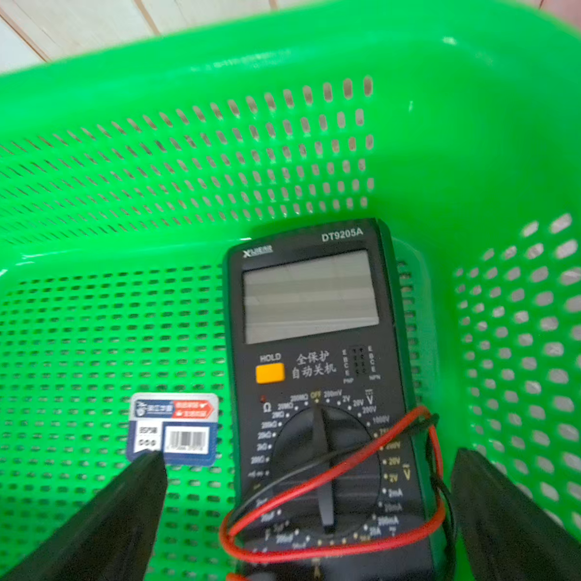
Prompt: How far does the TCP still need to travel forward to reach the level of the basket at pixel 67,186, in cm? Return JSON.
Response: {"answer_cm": 10.7}

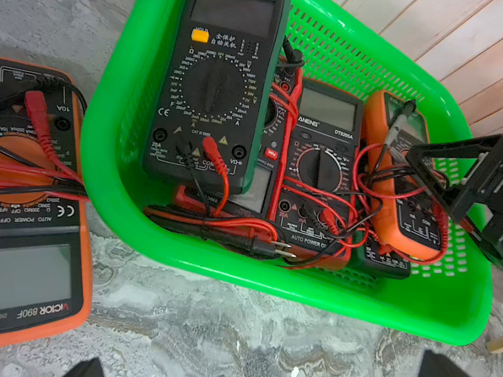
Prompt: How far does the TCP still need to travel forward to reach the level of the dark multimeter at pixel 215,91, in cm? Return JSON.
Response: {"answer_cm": 17.4}

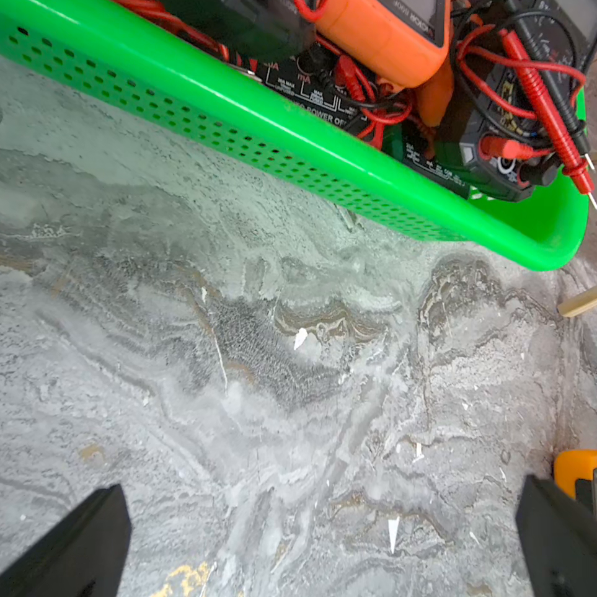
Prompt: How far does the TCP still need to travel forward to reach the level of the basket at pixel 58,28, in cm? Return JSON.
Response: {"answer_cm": 5.8}

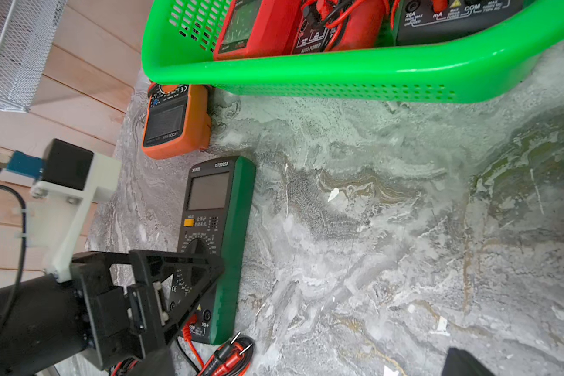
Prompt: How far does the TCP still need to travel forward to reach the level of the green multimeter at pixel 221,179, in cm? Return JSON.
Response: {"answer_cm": 21.9}

